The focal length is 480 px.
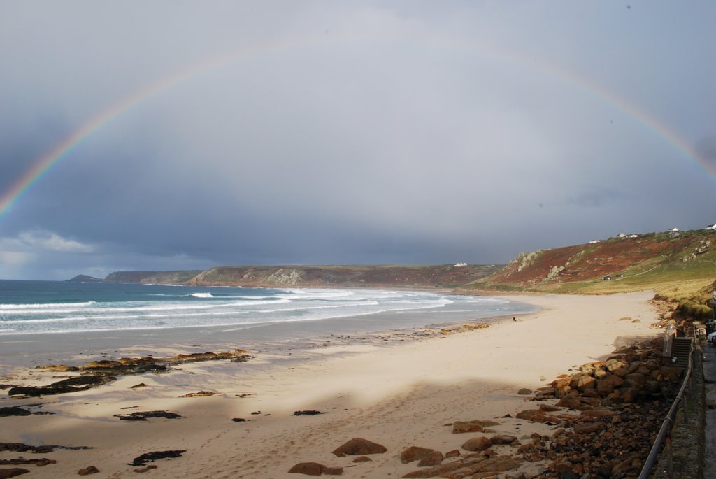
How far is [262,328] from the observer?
32750mm

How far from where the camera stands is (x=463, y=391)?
1292cm

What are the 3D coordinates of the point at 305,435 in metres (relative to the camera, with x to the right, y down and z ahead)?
(-1.03, 3.90, 9.43)

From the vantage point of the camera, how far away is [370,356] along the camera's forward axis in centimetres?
2098

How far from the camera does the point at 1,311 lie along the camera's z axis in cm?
4456

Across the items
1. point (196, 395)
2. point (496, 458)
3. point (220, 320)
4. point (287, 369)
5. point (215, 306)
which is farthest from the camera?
point (215, 306)

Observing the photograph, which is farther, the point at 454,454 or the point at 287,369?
the point at 287,369

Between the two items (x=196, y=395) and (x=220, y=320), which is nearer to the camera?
(x=196, y=395)

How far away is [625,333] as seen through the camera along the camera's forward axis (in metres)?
22.0

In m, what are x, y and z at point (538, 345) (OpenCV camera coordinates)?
(7.99, 4.69, 21.11)

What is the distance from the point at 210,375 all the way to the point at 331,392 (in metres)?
5.33

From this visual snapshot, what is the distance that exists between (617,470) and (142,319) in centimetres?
3931

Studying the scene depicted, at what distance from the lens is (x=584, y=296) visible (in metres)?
62.9

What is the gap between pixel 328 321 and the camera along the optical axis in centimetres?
3897

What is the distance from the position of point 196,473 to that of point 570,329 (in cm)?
2336

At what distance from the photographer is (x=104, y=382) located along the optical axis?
15266mm

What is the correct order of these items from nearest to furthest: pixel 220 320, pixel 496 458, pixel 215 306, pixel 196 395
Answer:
pixel 496 458, pixel 196 395, pixel 220 320, pixel 215 306

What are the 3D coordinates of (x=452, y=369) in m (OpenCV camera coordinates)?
(3.27, 4.52, 16.52)

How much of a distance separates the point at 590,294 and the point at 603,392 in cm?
5954

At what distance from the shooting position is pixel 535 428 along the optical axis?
8656 mm

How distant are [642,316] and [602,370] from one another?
837 inches

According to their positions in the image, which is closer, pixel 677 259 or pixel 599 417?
pixel 599 417

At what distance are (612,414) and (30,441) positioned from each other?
11378 mm
